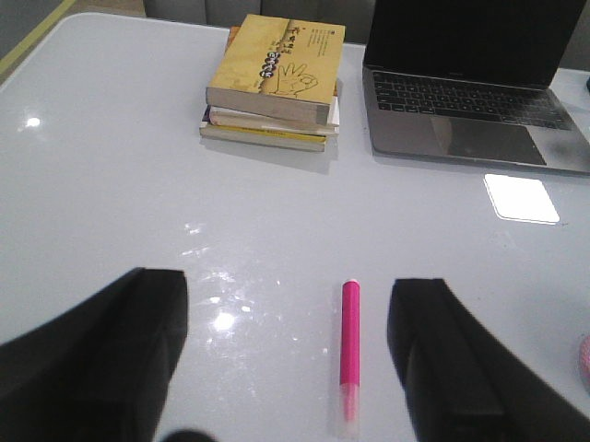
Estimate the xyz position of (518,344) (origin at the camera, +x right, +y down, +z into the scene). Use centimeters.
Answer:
(19.5, 12.6, 39.9)

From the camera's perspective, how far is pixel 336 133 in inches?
21.97

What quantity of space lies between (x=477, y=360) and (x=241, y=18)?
40.98 inches

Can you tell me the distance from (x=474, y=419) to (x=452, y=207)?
18.55 inches

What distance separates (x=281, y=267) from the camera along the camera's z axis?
43.0 centimetres

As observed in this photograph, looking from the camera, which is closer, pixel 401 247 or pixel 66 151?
pixel 401 247

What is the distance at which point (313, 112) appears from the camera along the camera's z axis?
525 mm

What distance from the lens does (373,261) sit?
1.470ft

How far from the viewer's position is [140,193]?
1.570 ft

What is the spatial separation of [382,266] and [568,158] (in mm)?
330

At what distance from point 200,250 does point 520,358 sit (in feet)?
0.986

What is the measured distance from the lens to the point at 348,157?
56.0cm

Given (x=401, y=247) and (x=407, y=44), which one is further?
(x=407, y=44)

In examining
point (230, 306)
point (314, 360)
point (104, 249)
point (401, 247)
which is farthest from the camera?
point (401, 247)

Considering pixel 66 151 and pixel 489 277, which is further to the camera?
pixel 66 151

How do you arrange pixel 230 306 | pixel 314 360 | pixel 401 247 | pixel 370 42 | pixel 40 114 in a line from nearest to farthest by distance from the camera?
pixel 314 360, pixel 230 306, pixel 401 247, pixel 40 114, pixel 370 42

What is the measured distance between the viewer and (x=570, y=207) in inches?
21.14

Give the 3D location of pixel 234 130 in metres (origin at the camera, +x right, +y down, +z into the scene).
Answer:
(-0.074, -0.086, 0.549)

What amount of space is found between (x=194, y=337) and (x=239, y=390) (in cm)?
5.8

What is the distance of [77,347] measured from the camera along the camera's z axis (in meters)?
0.076

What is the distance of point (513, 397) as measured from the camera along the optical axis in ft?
0.235

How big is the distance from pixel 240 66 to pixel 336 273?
0.289m

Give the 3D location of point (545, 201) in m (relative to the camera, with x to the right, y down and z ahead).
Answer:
(0.296, 0.001, 0.540)
